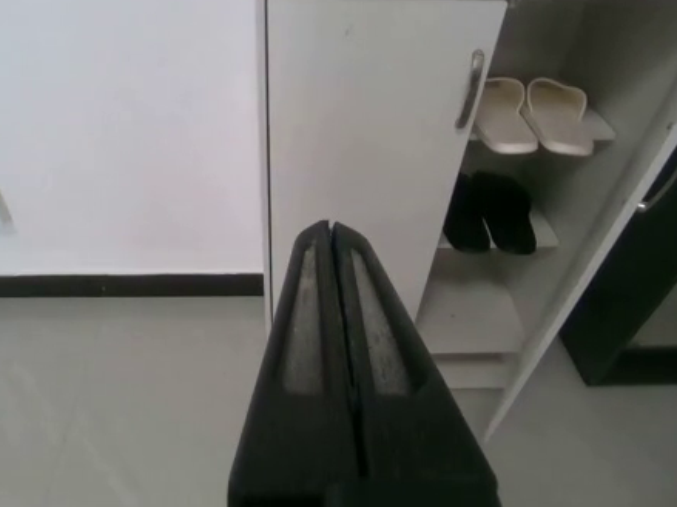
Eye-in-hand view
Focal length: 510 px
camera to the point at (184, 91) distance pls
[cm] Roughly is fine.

87

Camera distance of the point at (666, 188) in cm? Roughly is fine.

90

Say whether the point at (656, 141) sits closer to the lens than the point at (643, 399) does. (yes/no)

Yes.

